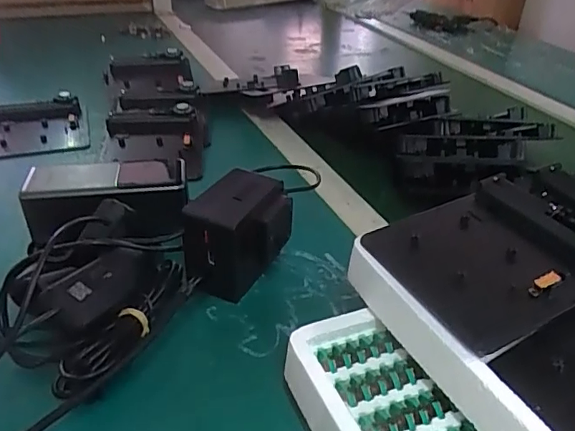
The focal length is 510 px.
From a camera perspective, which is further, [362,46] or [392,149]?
[362,46]

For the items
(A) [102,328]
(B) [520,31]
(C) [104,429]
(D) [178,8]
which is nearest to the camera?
(C) [104,429]

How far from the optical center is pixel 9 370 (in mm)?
334

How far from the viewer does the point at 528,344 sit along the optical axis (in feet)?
0.874

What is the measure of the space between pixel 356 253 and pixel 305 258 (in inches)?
4.58

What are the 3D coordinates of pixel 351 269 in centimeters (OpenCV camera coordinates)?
(4.2, 3.5, 33.0)

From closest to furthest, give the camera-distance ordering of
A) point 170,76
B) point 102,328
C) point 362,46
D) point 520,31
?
point 102,328
point 170,76
point 362,46
point 520,31

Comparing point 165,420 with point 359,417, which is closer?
point 359,417

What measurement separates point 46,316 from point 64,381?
0.130 feet

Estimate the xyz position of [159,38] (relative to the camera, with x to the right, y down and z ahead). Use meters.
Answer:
(-0.259, -0.359, 1.050)

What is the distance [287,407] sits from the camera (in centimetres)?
30.8

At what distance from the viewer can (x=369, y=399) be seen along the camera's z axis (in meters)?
0.277

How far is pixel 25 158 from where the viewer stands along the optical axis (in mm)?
576

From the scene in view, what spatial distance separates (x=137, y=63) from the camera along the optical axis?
0.796 metres

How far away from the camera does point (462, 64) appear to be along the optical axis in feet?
3.403

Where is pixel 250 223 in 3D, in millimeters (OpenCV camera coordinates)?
(-26, 5, 361)

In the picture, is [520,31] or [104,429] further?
[520,31]

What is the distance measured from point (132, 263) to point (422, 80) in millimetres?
489

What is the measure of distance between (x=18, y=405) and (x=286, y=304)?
18.5 centimetres

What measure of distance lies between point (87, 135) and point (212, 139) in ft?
0.480

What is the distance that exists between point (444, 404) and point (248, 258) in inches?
6.87

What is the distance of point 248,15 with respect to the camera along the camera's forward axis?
1.333 metres

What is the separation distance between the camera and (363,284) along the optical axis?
323 mm
